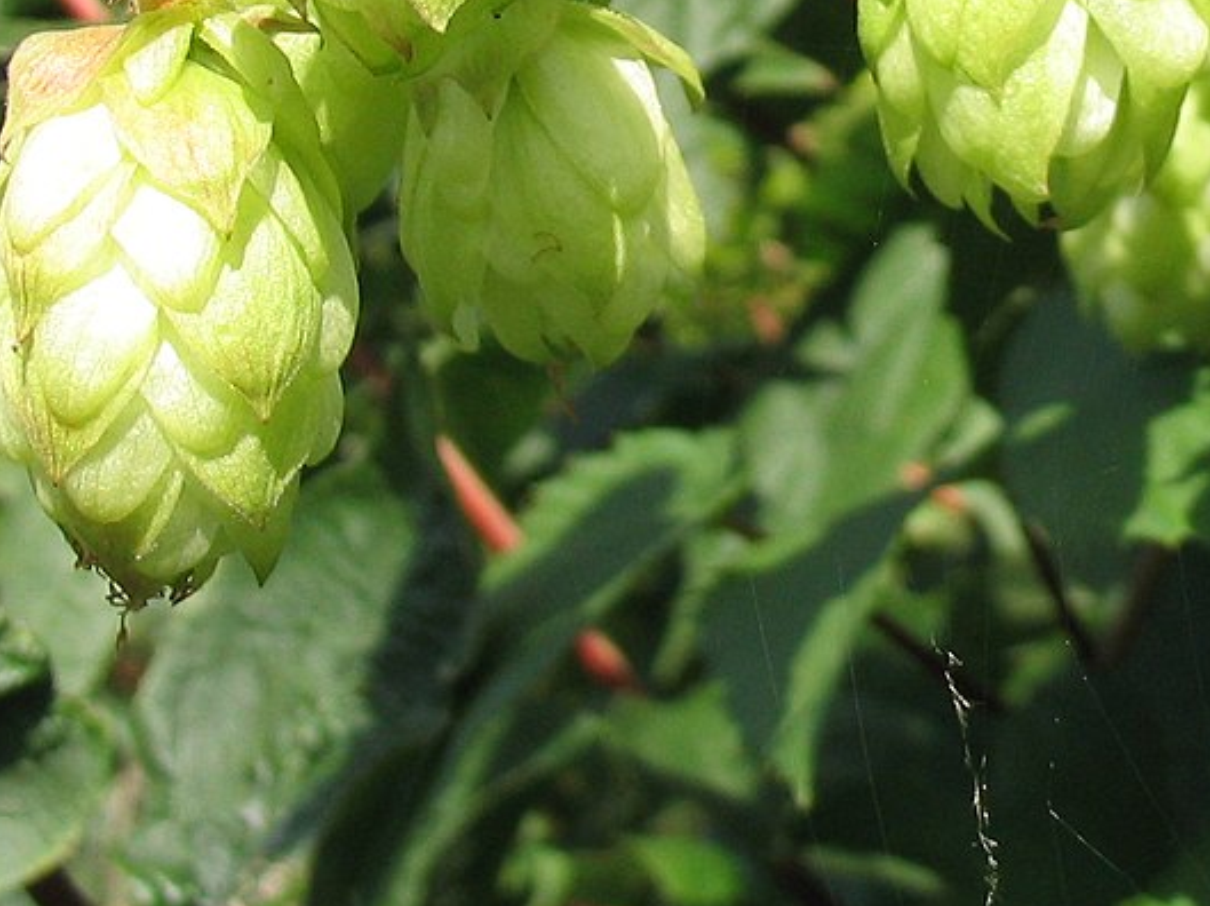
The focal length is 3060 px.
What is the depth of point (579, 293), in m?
0.214
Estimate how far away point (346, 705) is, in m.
0.334
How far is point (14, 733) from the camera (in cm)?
27.6
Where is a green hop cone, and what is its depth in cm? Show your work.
Pixel: (158, 293)
Edges: (158, 3), (170, 595)
Span in the image = √((170 − 158)² + (595 − 3)²) = 592 px
Actual span ≈ 3.7 cm
Depth = focal length × actual span / span in the image = 3060 × 3.7 / 592 = 19.1 cm
